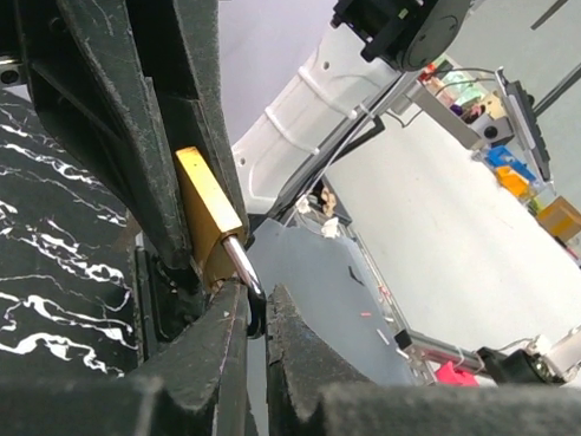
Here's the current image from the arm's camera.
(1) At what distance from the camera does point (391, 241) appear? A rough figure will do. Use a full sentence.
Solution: Looking through the camera, point (391, 241) is about 300 centimetres away.
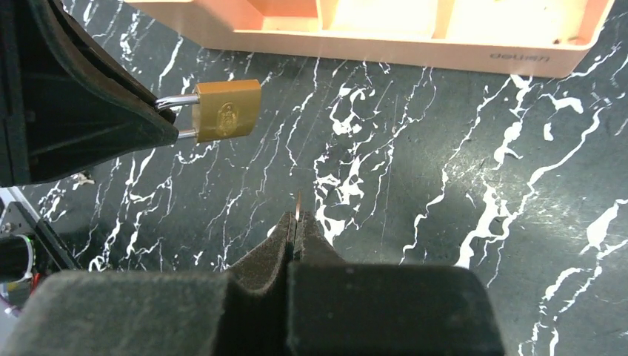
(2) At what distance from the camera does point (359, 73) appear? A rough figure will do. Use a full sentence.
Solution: Looking through the camera, point (359, 73) is about 26 centimetres away.
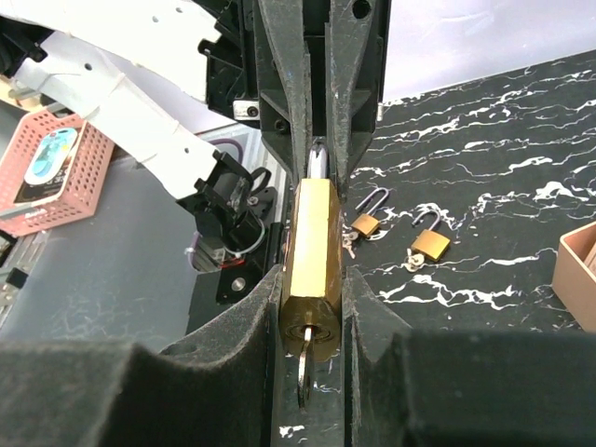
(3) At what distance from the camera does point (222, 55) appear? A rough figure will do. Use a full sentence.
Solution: Looking through the camera, point (222, 55) is about 31 centimetres away.
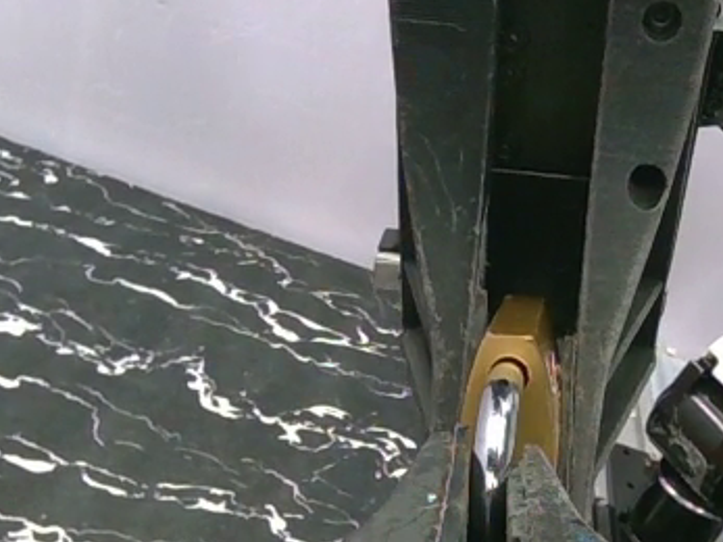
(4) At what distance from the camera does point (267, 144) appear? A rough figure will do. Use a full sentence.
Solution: Looking through the camera, point (267, 144) is about 82 centimetres away.
